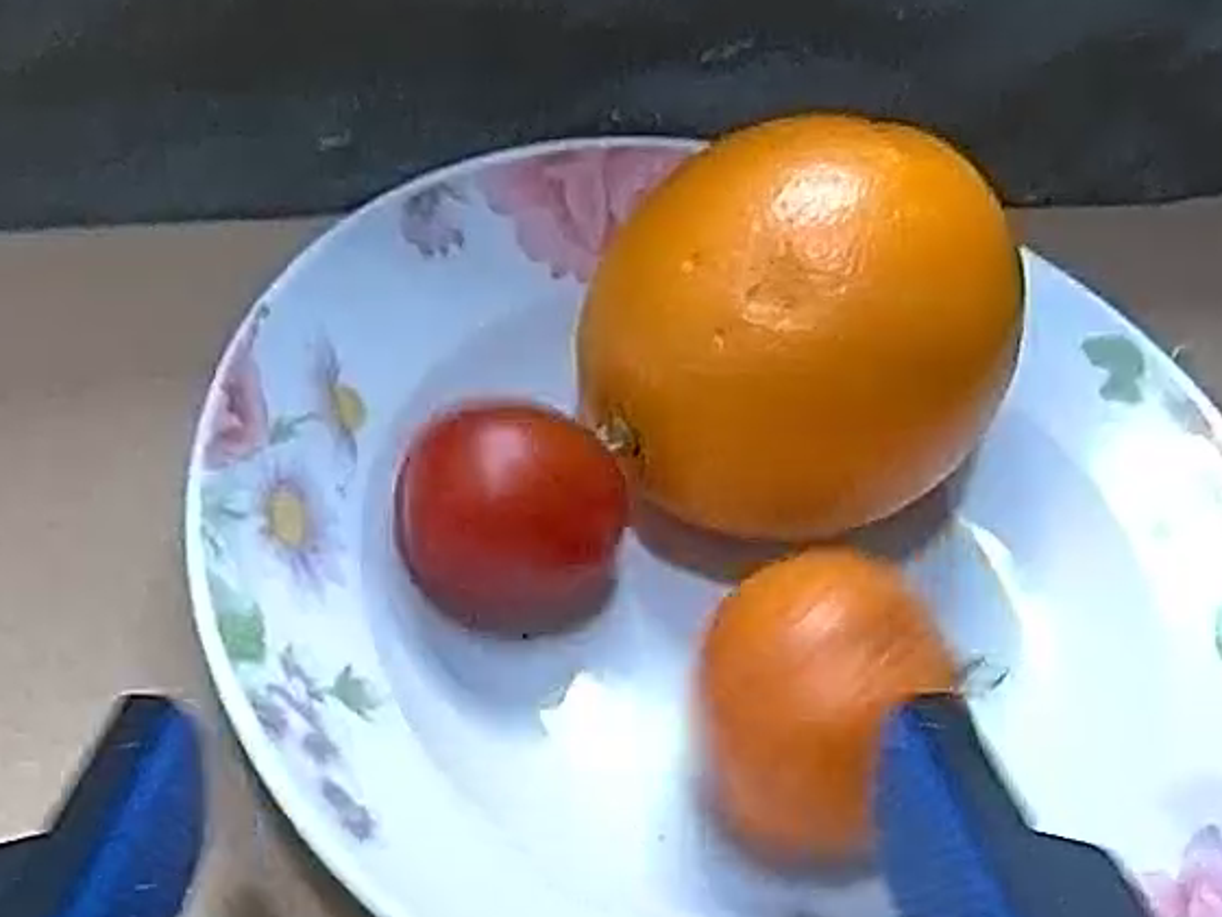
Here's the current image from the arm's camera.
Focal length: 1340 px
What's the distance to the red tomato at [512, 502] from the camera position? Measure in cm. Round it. 19 cm
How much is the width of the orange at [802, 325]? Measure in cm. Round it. 7 cm
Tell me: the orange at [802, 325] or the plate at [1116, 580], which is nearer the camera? the orange
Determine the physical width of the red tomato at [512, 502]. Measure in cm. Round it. 3 cm
